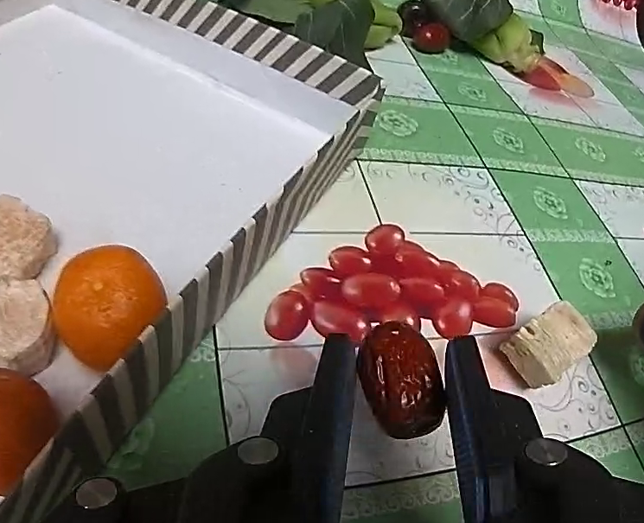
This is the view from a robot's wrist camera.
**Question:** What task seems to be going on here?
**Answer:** A gripper seems to be picking up or placing a piece of food on a table.

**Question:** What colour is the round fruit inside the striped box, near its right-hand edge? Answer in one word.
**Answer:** Orange

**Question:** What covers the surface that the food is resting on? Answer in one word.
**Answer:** Tablecloth

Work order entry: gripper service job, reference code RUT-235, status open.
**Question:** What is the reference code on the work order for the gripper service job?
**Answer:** The reference code is RUT-235.

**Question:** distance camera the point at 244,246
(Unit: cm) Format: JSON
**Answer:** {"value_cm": 14.8}

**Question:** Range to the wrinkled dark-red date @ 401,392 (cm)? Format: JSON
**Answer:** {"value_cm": 11.9}

